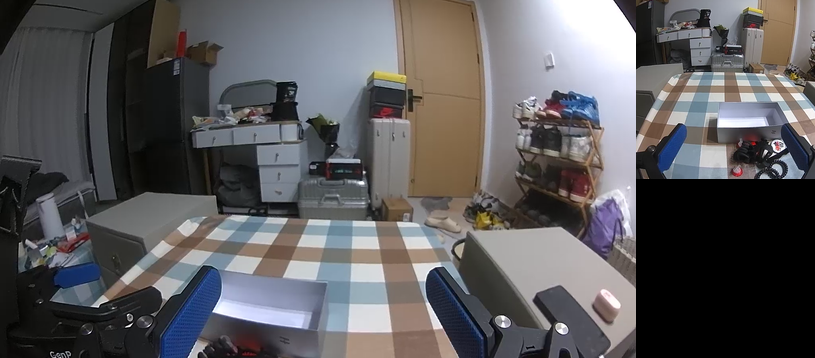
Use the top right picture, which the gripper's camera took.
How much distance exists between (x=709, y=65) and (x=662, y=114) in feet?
5.138

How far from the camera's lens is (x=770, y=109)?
0.326 meters

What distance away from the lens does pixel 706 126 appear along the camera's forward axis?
312 millimetres

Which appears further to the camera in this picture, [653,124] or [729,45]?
[729,45]

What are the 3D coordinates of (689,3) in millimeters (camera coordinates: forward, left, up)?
(1579, 728, 1660)

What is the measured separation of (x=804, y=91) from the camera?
1.706ft

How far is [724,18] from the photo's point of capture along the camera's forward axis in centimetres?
179.8

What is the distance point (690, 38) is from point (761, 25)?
1.386 m

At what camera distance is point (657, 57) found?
169.0cm

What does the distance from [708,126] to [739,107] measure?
108mm

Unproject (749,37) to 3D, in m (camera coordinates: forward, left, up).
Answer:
(1.536, -0.346, 0.803)

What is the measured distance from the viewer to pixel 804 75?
1666 mm

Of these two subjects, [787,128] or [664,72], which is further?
[664,72]

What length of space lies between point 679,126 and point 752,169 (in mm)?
203

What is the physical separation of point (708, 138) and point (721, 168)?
9.4cm

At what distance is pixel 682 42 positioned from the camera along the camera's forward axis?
1947 millimetres

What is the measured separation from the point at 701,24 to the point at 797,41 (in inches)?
80.16

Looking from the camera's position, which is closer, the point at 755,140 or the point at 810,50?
the point at 755,140

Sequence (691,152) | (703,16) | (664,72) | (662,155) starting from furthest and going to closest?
(703,16) → (664,72) → (691,152) → (662,155)

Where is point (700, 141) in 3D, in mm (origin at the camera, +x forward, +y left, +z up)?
(265, 69, -136)

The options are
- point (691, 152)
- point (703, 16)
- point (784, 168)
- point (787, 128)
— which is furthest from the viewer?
point (703, 16)

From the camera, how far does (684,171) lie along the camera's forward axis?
0.186m

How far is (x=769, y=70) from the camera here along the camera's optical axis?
1.950 m
